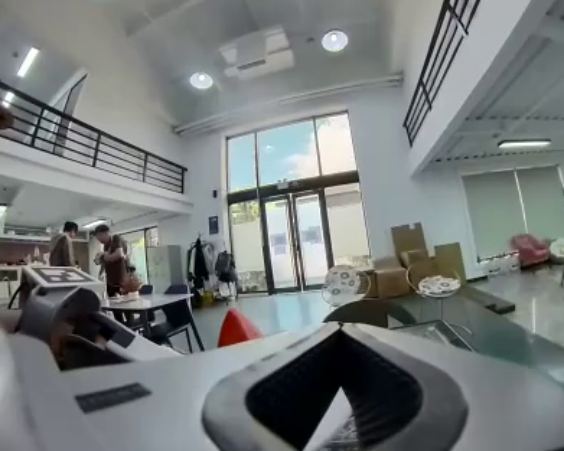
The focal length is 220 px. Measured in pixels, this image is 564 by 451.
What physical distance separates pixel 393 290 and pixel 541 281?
2514 mm

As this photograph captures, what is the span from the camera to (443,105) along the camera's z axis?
1.90 meters

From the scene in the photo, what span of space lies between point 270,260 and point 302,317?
1.99 meters

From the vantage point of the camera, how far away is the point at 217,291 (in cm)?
455.8

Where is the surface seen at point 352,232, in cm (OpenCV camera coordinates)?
(143.7, 16.0, 432.1)

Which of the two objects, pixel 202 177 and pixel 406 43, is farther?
pixel 202 177

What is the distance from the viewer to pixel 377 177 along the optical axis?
3.99 meters

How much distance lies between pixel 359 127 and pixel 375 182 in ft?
4.19

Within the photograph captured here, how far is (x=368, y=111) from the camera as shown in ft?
13.43

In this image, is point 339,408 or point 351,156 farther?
point 351,156

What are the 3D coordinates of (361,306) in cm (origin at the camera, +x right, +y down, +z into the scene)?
(42.2, 45.8, 112.0)

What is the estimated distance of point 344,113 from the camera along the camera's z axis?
443.0 centimetres

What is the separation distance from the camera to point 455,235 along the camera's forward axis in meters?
3.33

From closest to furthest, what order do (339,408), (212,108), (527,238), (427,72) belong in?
(339,408) → (427,72) → (527,238) → (212,108)

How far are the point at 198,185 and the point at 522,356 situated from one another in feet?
20.38

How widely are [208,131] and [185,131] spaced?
61.1 centimetres

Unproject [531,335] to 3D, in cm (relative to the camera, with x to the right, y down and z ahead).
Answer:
(182.3, 91.7, 87.3)

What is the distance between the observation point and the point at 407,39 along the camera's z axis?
2.73 metres

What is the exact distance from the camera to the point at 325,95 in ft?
14.09

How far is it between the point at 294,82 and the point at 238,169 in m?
2.41

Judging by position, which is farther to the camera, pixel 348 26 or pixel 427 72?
pixel 348 26

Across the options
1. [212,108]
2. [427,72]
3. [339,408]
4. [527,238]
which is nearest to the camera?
[339,408]

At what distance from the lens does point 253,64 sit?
3.79 meters
